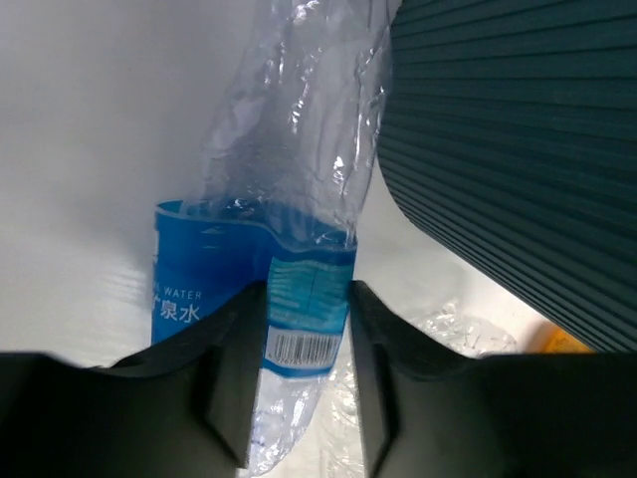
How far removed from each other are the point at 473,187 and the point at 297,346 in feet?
0.277

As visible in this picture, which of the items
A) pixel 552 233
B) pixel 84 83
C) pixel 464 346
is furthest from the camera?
pixel 464 346

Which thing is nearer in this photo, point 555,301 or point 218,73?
point 555,301

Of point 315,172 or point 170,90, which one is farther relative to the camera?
point 315,172

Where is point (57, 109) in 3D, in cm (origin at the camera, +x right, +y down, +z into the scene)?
(-8.8, -4.5, 12.9)

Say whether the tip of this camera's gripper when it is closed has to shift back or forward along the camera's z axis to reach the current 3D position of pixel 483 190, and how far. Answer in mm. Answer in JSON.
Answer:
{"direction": "back", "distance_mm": 25}

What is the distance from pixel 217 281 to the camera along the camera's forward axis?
134mm

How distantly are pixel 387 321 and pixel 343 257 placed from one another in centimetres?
4.9

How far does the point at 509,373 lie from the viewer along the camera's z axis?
0.033 meters

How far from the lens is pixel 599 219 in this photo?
88 millimetres

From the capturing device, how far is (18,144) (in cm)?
12.8

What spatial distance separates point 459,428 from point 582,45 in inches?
3.59

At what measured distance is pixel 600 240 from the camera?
0.089 metres

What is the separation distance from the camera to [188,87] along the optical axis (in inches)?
5.64

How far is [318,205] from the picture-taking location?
0.561 feet

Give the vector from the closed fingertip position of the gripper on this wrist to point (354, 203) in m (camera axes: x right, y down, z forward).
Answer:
(0.022, -0.036, 0.040)

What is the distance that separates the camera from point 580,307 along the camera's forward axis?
0.106 metres

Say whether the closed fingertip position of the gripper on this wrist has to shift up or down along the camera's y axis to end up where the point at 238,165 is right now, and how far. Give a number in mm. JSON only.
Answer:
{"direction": "up", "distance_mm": 48}

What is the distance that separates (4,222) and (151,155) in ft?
0.178

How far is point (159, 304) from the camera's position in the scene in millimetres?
137

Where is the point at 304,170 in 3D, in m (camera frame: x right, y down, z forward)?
(-0.007, -0.031, 0.166)

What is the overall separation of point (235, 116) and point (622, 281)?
0.135 m

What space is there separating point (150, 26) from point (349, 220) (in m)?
0.113

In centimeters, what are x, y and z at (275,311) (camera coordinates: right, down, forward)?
(-1.7, 2.4, 14.1)

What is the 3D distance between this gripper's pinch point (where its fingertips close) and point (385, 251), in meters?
0.076

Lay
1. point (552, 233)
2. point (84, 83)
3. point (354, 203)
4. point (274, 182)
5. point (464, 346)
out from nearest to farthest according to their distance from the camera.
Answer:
1. point (552, 233)
2. point (84, 83)
3. point (274, 182)
4. point (354, 203)
5. point (464, 346)

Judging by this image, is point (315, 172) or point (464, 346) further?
point (464, 346)
